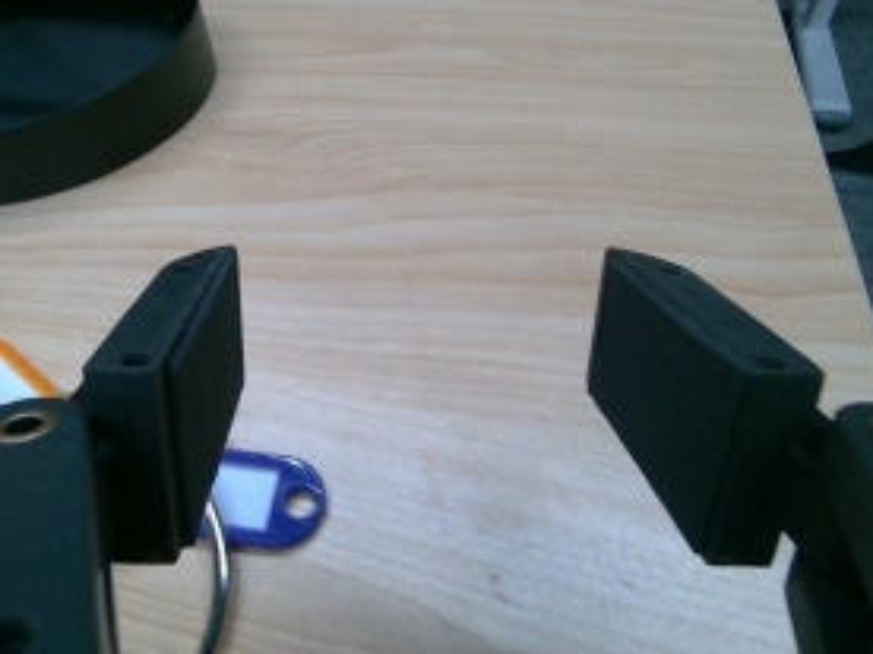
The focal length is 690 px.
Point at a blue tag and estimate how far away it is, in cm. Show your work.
Pixel: (267, 494)
Edges: (268, 456), (268, 548)
Size in pixels = 548 - 456 = 92 px
Real size ≈ 2.0 cm
Depth = focal length · real size / size in pixels = 690 · 2.0 / 92 = 15.0 cm
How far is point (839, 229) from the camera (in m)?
0.203
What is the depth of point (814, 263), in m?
0.194
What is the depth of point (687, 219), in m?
0.211
